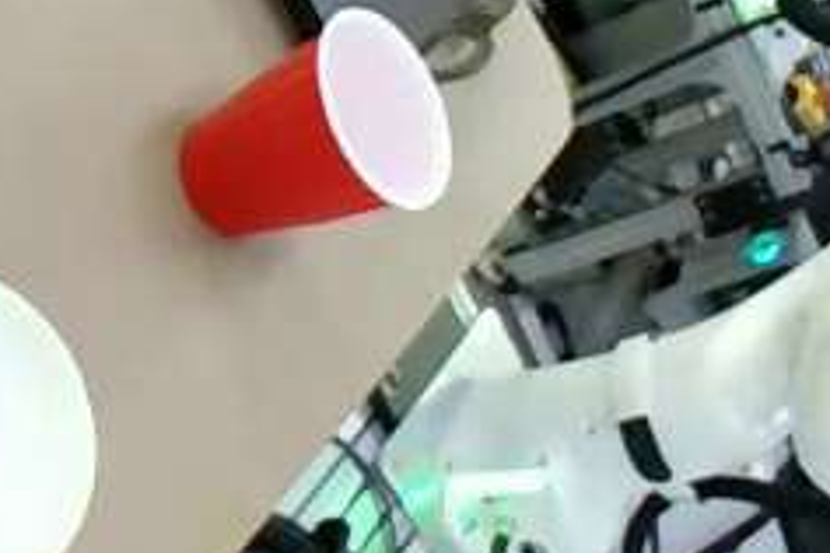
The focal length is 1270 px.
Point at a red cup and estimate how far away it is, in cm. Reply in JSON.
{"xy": [334, 134], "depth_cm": 54.2}
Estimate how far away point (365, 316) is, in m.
0.705
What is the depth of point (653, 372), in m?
0.862
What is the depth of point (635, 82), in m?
2.287
